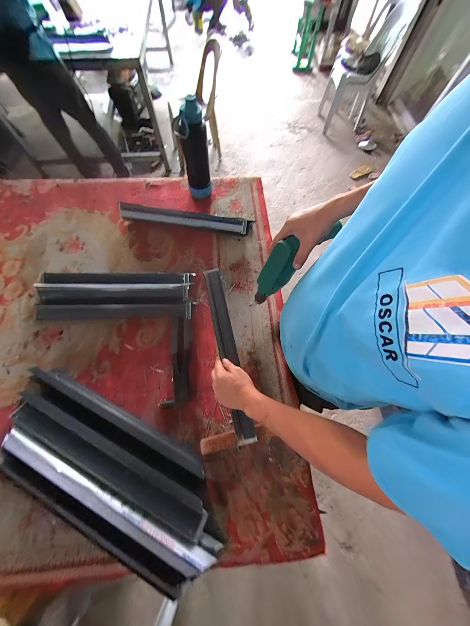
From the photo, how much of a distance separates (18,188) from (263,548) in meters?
1.432

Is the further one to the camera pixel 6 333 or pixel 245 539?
pixel 6 333

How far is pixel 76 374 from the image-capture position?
0.584 metres

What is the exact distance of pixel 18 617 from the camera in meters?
0.896

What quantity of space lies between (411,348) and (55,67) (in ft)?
7.821

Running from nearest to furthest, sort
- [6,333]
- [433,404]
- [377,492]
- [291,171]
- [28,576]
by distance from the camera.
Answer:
[433,404] → [377,492] → [28,576] → [6,333] → [291,171]

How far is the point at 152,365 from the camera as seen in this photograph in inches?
23.81

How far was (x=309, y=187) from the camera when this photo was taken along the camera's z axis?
1.996 m

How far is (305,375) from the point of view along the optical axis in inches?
16.93

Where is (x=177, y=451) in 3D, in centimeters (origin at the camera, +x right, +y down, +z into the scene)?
(-14.3, 34.4, 51.3)

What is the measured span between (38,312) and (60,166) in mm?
2070

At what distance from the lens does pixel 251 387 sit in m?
0.459

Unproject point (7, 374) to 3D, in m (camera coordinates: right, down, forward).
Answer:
(-0.650, 0.176, 0.593)

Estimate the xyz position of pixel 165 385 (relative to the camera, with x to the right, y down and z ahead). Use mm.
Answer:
(-196, 204, 586)

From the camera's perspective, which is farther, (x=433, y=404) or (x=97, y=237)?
(x=97, y=237)

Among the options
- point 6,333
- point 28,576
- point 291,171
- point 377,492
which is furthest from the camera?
point 291,171

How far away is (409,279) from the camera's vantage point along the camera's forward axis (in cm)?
18.8

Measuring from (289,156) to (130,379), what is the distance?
253.6 centimetres

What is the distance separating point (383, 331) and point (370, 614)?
1916mm

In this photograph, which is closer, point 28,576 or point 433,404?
point 433,404

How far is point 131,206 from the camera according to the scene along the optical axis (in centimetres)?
77.4

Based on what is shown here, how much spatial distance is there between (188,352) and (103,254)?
0.517m

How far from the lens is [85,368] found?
0.595m
